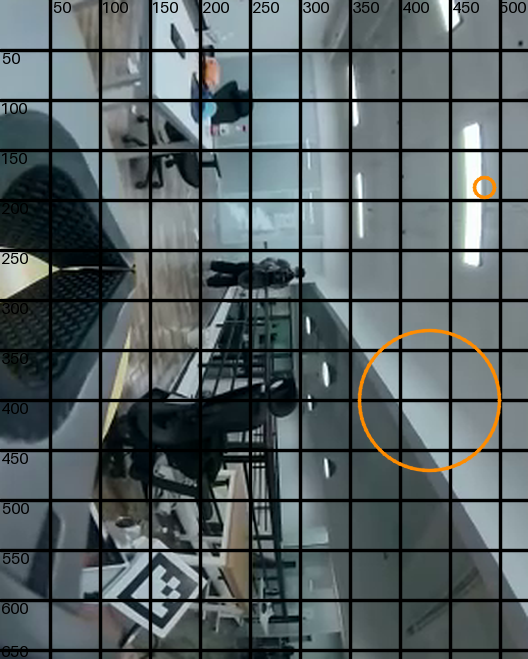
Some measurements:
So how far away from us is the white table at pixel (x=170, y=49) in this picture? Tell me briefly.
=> 0.63 meters.
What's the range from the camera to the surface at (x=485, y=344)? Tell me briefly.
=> It's roughly 2.91 meters from the lens.
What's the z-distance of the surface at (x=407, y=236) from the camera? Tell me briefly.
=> About 4.52 meters from the camera.
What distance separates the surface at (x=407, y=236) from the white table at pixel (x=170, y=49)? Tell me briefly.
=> approx 5.01 meters
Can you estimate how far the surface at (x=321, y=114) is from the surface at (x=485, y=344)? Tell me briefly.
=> About 5.46 meters apart.
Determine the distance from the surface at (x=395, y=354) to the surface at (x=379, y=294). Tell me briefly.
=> Best guess: 2.38 meters.
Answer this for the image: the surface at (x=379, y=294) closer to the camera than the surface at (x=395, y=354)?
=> no
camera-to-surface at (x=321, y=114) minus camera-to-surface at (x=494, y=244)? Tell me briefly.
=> The surface at (x=321, y=114) is 2.21 meters farther back.
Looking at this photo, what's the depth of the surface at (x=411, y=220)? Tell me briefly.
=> 4.29 meters, roughly.
